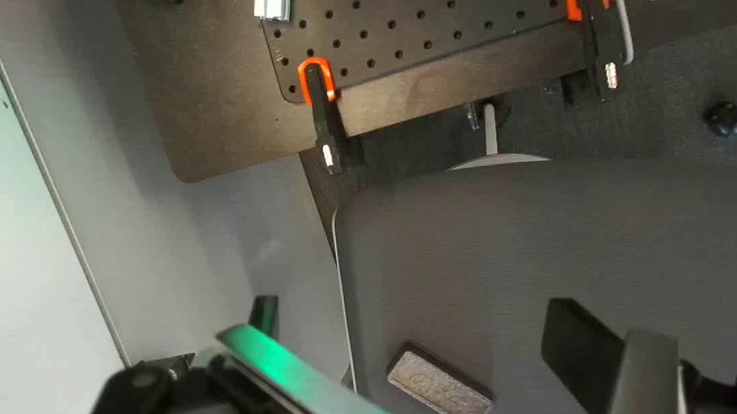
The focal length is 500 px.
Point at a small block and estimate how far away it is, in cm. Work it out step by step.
Position in the image: (442, 387)
Opposite edges: (428, 406), (452, 366)
Apparent size = √((452 − 428)² + (406 − 366)²) = 47 px
Actual size ≈ 5.9 cm
Depth = focal length × actual size / apparent size = 500 × 5.9 / 47 = 62.8 cm
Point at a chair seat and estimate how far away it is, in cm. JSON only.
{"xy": [534, 256], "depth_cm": 56.9}
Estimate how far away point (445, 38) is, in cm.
52.4
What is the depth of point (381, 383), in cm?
65.8
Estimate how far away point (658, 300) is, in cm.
54.5
